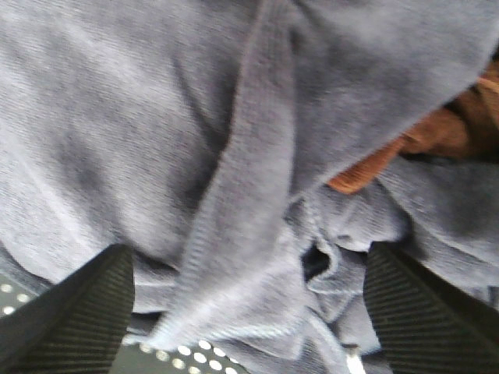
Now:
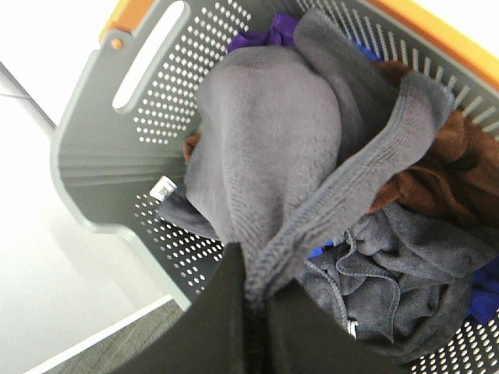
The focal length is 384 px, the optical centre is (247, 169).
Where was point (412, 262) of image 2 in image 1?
[458, 267]
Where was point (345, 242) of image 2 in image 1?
[315, 249]
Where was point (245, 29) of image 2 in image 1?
out of view
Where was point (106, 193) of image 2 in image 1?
out of view
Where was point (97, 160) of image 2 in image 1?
out of view
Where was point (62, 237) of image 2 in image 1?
out of view
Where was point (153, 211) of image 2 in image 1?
out of view
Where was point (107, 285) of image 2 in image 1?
out of view
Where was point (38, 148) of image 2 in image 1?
out of view
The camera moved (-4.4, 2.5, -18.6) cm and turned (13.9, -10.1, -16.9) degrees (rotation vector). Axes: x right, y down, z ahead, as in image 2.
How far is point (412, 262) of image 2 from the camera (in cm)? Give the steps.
Same point in image 1: (458, 267)
Lens distortion: small
Corrected for the turn = (458, 267) rotated by (-13.9, 10.1, 16.9) degrees = (527, 482)
Parallax in y = 482 - 262 = 220 px
Pixels from centre = 482 - 169 = 313 px
Depth = (focal length × move down - pixels from centre × move ahead) / parallax = (384 × 2.5 - 313 × (-18.6)) / 220 = (960 - (-5821.8)) / 220 = 6781.8 / 220 = 30.8 cm
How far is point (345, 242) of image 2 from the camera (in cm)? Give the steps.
Same point in image 1: (315, 249)
Lens distortion: small
Corrected for the turn = (315, 249) rotated by (-13.9, 10.1, 16.9) degrees = (352, 389)
Parallax in y = 389 - 242 = 147 px
Pixels from centre = 389 - 169 = 220 px
Depth = (focal length × move down - pixels from centre × move ahead) / parallax = (384 × 2.5 - 220 × (-18.6)) / 147 = (960 - (-4092)) / 147 = 5052 / 147 = 34.4 cm
